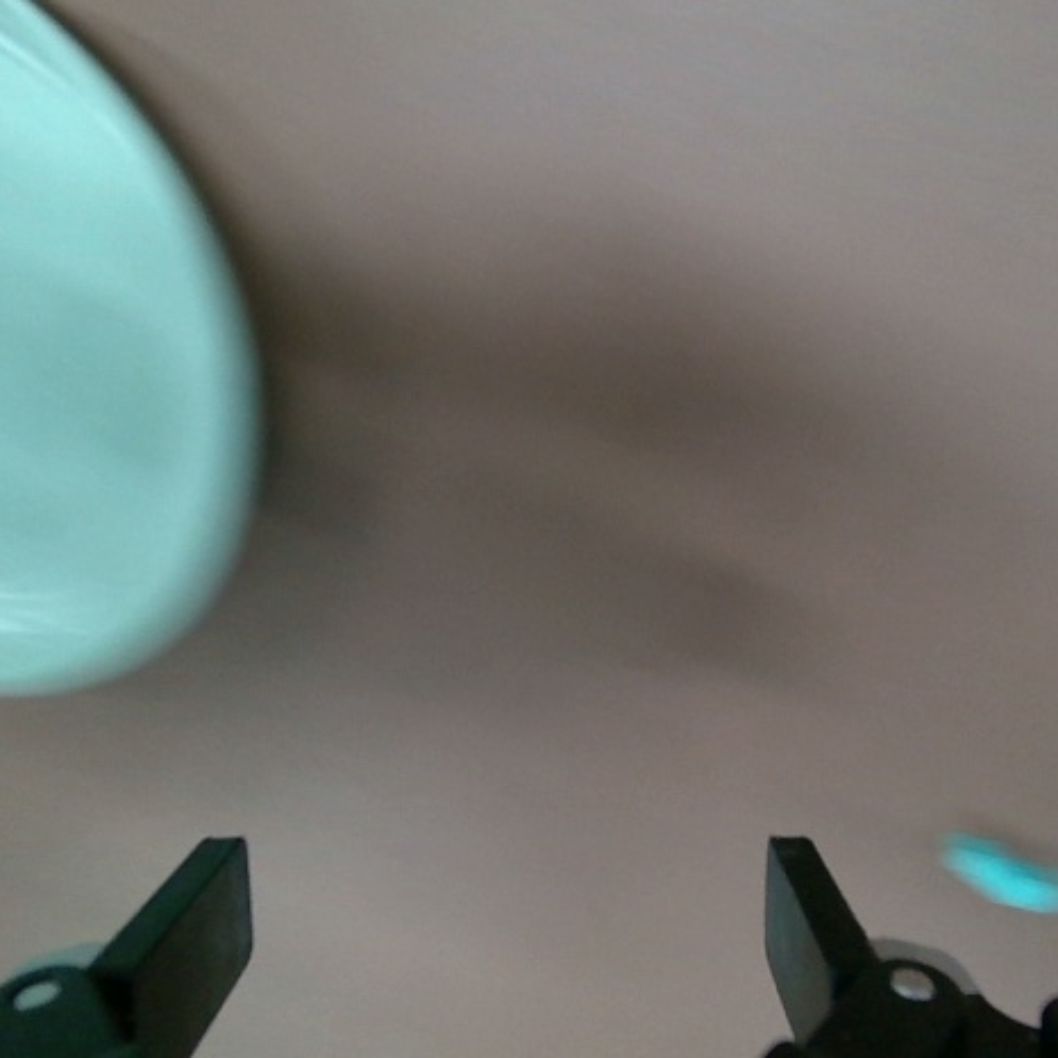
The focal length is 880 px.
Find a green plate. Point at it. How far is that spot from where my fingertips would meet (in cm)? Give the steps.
Where the fingertips would meet: pixel (510, 855), depth ≈ 16.4 cm
Green plate: pixel (46, 400), depth ≈ 23.9 cm
Forward = object depth - fingertip depth = 23.9 - 16.4 = 7.5 cm
Right of the fingertips ≈ -13.2 cm
Down from the fingertips ≈ -9.6 cm
Distance = sqrt(forward^2 + right^2 + down^2) = sqrt(7.5^2 + (-13.2)^2 + (-9.6)^2) = 18.0 cm
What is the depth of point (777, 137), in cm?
19.8
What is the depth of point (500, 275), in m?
0.217
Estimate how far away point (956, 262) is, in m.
0.205
